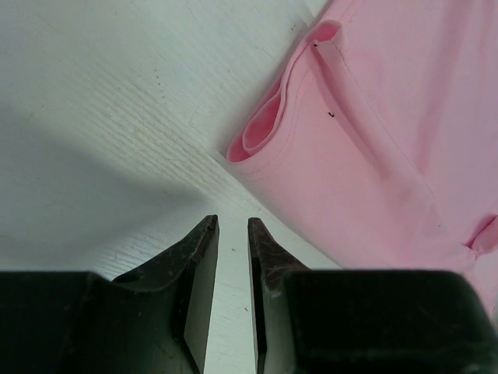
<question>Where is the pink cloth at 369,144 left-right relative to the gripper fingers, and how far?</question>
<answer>right by 96 mm</answer>
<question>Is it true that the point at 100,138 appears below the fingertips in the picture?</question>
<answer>no</answer>
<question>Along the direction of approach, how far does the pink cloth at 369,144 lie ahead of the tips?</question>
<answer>84 mm</answer>
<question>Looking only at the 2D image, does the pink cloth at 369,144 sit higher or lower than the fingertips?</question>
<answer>higher</answer>
